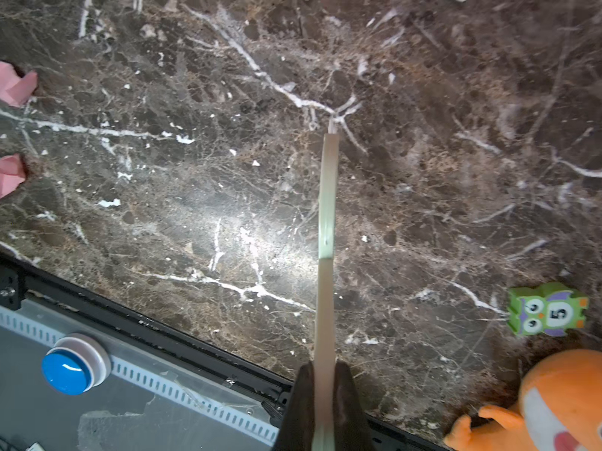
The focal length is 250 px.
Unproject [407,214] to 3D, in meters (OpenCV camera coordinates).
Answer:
(0.120, -0.011, 0.277)

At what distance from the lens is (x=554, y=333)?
0.845 feet

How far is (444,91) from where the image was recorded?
242mm

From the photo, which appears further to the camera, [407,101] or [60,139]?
[60,139]

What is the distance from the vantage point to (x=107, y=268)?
0.375 metres

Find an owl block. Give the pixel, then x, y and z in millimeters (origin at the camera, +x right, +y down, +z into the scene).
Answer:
(546,311), at (269, 87, 254)

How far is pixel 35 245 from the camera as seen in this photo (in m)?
0.387

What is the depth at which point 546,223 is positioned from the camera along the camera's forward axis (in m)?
0.250

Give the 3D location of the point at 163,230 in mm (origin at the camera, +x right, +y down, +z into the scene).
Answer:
(-175, 7, 342)

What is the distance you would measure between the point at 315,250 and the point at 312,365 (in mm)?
224

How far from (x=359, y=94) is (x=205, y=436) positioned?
1.734ft

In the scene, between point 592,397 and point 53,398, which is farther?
point 53,398

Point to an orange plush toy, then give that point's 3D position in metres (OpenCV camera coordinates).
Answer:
(587,403), at (0.271, 0.156, 0.212)

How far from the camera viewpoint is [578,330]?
26.9 cm

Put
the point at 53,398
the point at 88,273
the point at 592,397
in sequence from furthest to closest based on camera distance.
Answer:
the point at 53,398 → the point at 88,273 → the point at 592,397

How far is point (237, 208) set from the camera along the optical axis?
1.033 feet

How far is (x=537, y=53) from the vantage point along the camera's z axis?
0.219 m

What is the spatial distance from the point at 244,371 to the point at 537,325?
0.380 m

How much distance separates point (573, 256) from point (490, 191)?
4.55 inches
